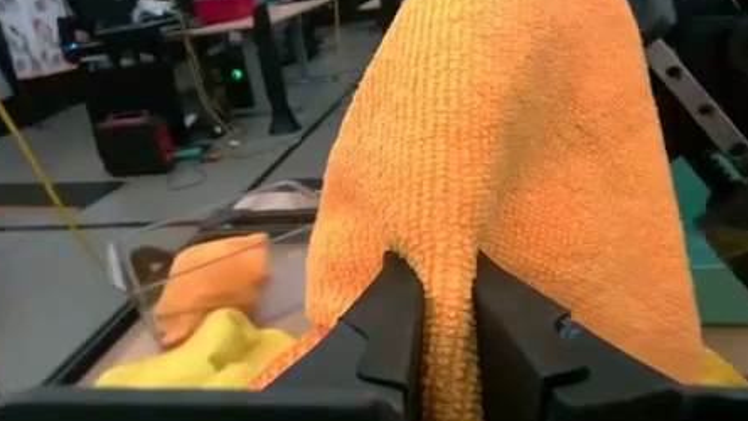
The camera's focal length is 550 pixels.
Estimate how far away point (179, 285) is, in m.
0.572
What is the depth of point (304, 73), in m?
5.663
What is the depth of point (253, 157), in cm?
394.9
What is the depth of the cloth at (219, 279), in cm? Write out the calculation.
Actual size: about 12.4 cm
Edges: (156, 307), (267, 260)
Size in pixels = sqrt((267 - 156)^2 + (307 - 260)^2) = 121 px
Distance = focal length * actual size / size in pixels = 550 * 12.4 / 121 = 56.4 cm
